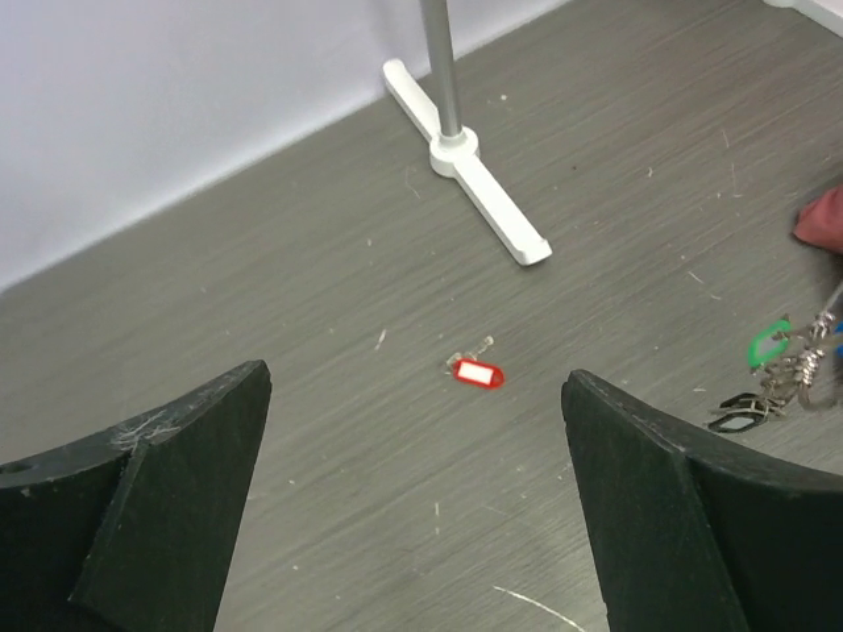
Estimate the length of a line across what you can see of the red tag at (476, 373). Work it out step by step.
Real size ≈ 4.8 cm
Edge pixels: (453, 367), (503, 380)
Size in pixels = √((503 − 453)² + (380 − 367)²) = 52 px
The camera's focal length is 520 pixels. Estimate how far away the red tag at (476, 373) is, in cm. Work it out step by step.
Distance = focal length × real size ÷ size in pixels = 520 × 4.8 ÷ 52 = 48.0 cm
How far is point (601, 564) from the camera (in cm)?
11.9
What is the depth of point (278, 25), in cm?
59.4
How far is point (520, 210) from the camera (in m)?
0.568
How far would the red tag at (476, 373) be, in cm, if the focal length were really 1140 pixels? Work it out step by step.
Distance = focal length × real size ÷ size in pixels = 1140 × 4.8 ÷ 52 = 105.2 cm
